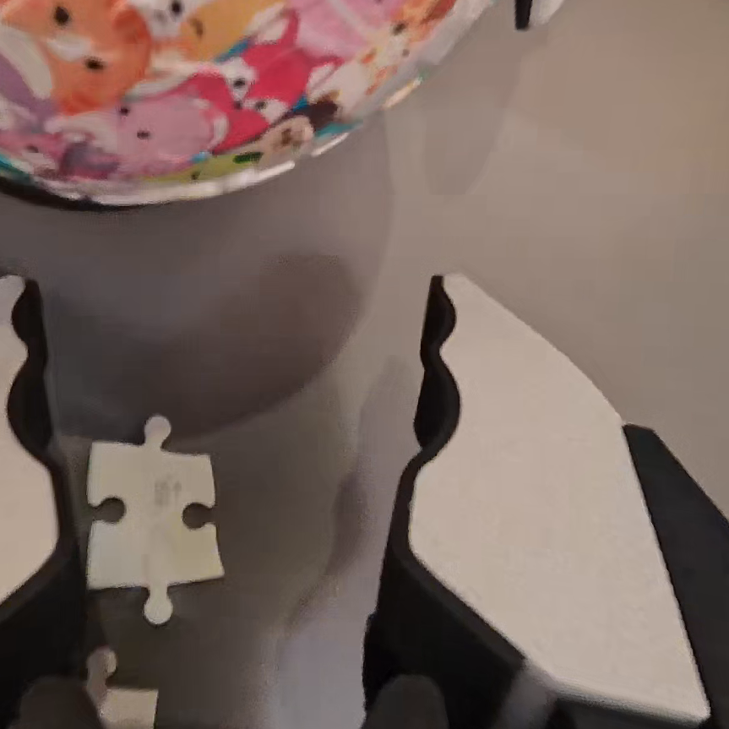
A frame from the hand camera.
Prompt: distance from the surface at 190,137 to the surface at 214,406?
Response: ~3.2 in.

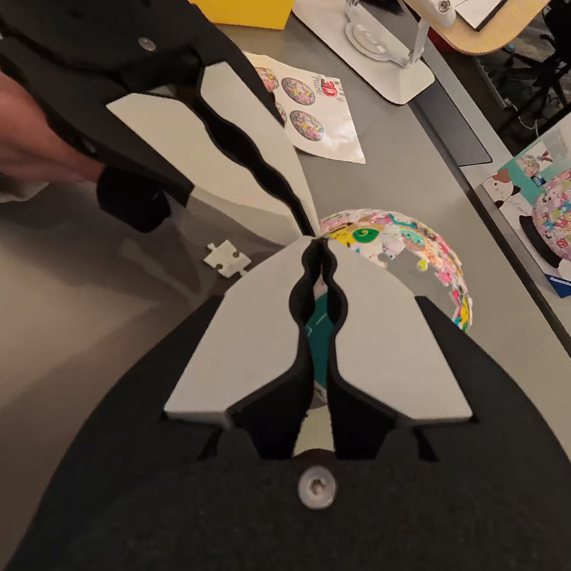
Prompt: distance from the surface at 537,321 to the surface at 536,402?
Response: ~4.0 in.

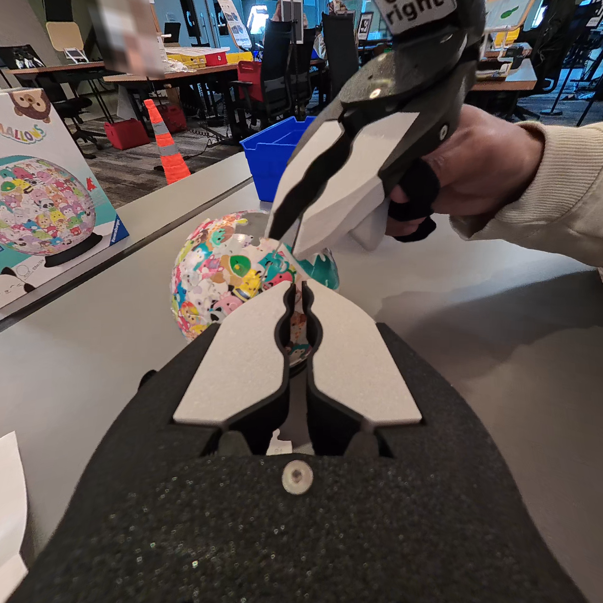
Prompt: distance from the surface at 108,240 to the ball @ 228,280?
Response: ~14.9 in.

